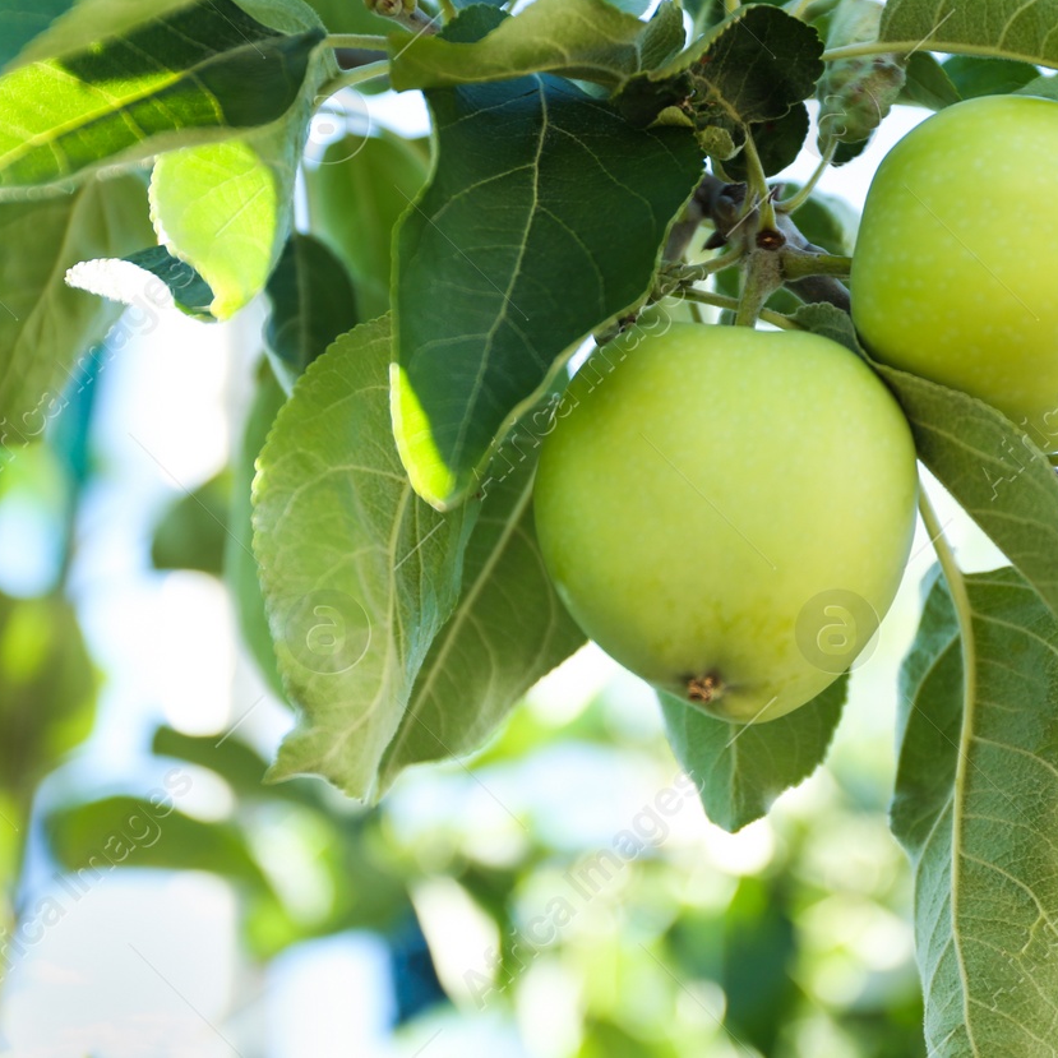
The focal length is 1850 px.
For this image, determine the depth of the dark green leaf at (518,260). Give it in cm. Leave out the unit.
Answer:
28.9
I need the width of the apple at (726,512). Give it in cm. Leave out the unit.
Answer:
6.5
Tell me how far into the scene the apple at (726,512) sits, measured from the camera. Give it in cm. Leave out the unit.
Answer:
30.5
